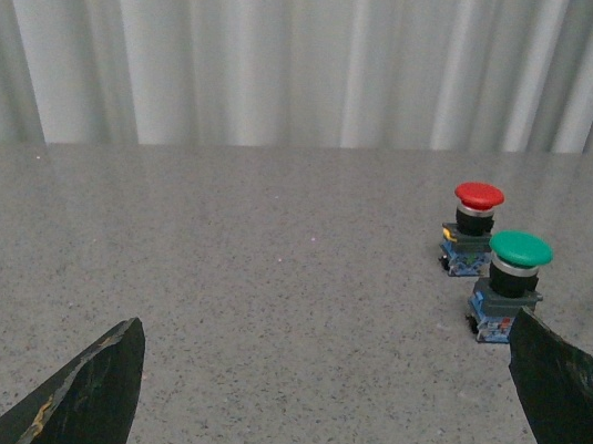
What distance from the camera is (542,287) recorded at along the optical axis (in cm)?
38.2

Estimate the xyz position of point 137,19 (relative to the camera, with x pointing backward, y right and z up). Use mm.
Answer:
(-606, -219, 279)

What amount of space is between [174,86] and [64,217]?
287 millimetres

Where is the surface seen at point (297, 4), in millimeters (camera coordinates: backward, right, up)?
(-613, 1, 297)

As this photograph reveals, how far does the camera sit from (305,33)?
2.063 ft

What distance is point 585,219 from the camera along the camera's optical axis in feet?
1.639

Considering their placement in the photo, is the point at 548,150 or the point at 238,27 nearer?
the point at 238,27

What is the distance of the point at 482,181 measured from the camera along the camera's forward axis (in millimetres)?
596

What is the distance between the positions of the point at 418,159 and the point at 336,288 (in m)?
0.363

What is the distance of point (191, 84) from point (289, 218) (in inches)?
12.50

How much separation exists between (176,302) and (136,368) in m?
0.261

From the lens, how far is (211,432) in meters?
0.242

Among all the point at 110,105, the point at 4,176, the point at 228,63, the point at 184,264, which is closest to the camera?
the point at 184,264

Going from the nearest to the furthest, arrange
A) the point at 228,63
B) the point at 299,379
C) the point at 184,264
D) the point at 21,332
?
the point at 299,379 < the point at 21,332 < the point at 184,264 < the point at 228,63

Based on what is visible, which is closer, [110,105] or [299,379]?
[299,379]

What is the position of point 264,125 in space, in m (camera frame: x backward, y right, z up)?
(-0.682, -0.050, 0.147)

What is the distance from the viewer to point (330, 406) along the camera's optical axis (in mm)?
261

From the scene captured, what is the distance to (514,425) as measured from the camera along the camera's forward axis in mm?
255

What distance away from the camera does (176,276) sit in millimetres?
376

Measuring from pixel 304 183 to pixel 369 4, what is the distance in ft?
0.857

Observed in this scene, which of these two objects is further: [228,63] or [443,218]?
[228,63]

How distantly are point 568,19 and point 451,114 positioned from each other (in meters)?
0.188

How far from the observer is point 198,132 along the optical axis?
70.1cm
